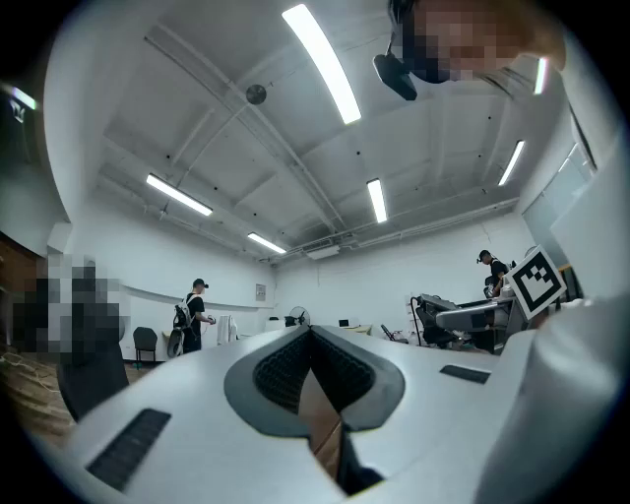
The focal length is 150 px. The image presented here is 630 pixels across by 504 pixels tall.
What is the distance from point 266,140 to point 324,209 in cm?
219.9

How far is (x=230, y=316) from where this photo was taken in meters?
2.672

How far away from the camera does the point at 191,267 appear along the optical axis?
10.205ft

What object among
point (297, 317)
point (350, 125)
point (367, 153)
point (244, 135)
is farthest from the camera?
point (297, 317)

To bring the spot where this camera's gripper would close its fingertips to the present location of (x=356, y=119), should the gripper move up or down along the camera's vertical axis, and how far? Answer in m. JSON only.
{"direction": "up", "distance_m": 1.496}

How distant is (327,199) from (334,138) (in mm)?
1308

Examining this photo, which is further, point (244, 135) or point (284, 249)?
point (284, 249)

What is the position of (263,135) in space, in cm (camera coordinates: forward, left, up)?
(191.9, 79.7, 184.9)

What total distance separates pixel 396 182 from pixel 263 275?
5.191 m

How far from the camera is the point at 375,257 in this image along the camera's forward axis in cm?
429.5

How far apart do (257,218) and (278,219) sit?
1.803 ft

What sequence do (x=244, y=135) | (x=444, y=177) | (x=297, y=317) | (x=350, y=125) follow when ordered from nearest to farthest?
(x=244, y=135) < (x=350, y=125) < (x=444, y=177) < (x=297, y=317)

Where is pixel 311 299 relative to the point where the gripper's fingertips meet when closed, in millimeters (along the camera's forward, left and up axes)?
(4768, 87, -1558)

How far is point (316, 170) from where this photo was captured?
2.782 m

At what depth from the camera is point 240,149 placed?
6.756 feet

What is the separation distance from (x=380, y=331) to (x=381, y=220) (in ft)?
9.447

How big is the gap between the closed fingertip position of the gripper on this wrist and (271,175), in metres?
3.094

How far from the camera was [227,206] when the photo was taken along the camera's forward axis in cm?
294.7

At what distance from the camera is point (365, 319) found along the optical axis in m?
3.844

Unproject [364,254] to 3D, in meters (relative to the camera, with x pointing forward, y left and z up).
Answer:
(4.498, -1.589, -0.070)

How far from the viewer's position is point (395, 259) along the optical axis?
3985mm

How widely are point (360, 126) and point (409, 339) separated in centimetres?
434.1

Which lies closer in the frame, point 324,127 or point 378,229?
point 324,127

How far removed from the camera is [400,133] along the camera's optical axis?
6.853 ft

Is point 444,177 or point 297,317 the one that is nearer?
point 444,177

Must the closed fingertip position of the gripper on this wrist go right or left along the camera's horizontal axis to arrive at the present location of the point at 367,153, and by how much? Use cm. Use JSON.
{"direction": "right", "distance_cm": 104.2}

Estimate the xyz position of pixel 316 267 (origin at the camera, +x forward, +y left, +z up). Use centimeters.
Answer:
(520.6, -9.1, -53.3)
